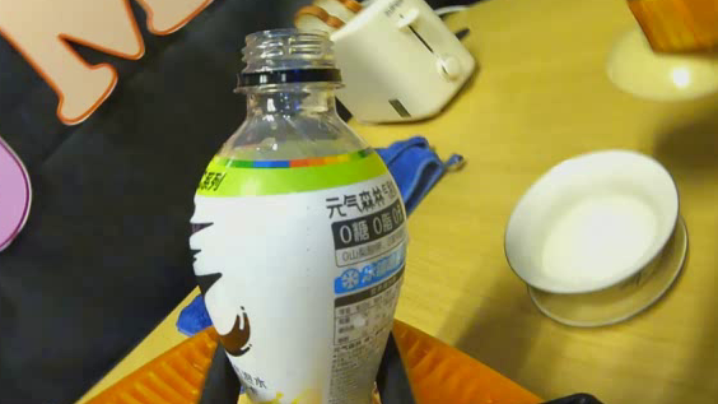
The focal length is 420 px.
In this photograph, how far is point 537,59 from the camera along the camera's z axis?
40.7 centimetres

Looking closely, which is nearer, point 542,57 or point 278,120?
point 278,120

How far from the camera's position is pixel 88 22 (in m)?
0.468

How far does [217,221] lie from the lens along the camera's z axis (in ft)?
0.278

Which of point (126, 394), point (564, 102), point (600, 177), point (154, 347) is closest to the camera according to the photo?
point (126, 394)

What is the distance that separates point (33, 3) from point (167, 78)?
28.2 cm

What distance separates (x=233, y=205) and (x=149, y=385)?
0.203ft

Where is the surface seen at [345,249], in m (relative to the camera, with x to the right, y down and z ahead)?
(-0.003, 0.011, 0.084)

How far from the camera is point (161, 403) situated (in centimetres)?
8.0

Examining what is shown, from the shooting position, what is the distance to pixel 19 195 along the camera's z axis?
46.9cm

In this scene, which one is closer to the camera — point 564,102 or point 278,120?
point 278,120

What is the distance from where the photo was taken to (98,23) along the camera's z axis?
47.7cm

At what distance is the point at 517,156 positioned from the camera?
324 mm

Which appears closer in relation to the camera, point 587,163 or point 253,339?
point 253,339

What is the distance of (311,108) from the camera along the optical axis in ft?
0.304

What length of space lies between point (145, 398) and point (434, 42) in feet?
1.576

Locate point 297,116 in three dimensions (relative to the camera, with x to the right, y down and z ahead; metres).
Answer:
(-0.014, -0.022, 0.091)

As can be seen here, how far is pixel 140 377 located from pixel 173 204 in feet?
1.861

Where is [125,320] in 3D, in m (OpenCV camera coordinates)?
(-0.382, 0.241, 0.581)

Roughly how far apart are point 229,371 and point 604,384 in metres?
0.162

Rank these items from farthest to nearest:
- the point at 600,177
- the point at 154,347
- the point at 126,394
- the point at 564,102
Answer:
the point at 154,347 → the point at 564,102 → the point at 600,177 → the point at 126,394

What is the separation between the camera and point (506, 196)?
0.988 feet

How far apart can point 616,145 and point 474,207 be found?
0.125 meters
